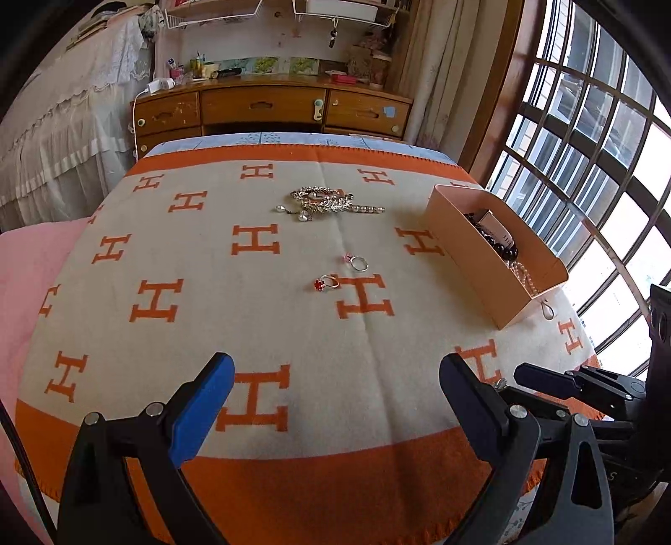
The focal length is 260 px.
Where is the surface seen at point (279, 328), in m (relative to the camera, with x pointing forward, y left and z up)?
(0.181, 0.039, -0.031)

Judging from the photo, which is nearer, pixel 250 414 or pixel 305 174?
pixel 250 414

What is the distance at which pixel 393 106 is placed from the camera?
83.0 cm

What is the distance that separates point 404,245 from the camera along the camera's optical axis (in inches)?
10.29

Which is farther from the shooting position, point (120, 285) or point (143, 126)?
point (143, 126)

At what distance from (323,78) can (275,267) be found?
3.983 feet

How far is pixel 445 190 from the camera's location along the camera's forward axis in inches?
11.28

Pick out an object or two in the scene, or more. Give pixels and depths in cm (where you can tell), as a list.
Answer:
- pink box (469, 255): 23.7 cm
- barred window (587, 146)
- red stone (326, 283): 21.4 cm
- pink stone (356, 262): 23.5 cm
- pink cloth (29, 285)

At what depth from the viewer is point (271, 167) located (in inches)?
13.41

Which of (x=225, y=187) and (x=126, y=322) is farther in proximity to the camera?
(x=225, y=187)

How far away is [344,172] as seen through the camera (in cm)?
35.5

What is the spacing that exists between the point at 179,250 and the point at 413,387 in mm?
235

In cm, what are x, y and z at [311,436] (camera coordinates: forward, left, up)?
(13.6, 1.4, -9.1)

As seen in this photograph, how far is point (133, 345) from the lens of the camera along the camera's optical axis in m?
0.149

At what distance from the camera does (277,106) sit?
794mm

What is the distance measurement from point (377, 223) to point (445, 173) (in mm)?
269

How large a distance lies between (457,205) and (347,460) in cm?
32.5

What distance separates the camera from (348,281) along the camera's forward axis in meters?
0.218
